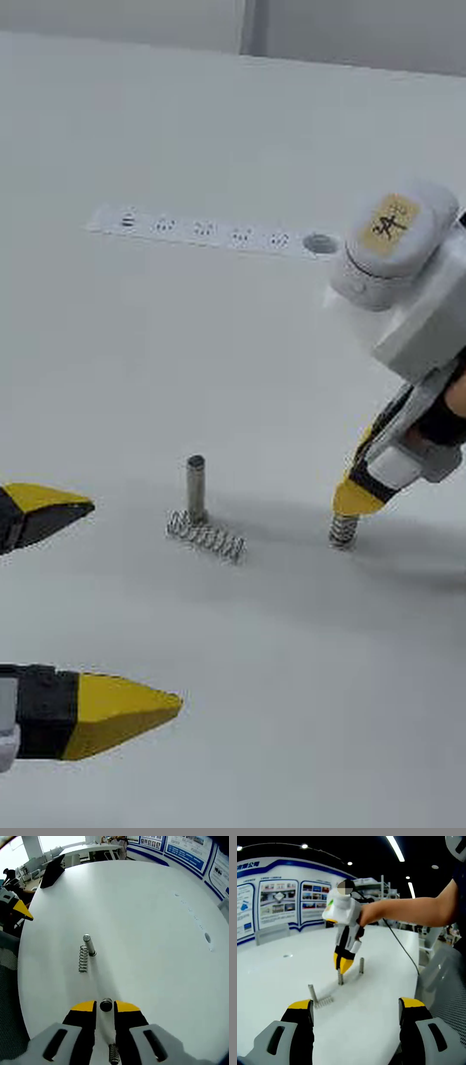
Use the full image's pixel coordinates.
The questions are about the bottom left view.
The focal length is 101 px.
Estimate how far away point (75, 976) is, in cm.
18.2
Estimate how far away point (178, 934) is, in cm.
21.3
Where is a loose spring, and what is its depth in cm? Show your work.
Position in the image: (82, 958)
Endpoints: (82, 972), (84, 945)
Size in the image = sqrt((84 - 82)**2 + (972 - 945)**2) = 27 px
True size ~ 5.5 cm
Depth = focal length * true size / size in the image = 101 * 5.5 / 27 = 20.6 cm
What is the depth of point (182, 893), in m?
0.300
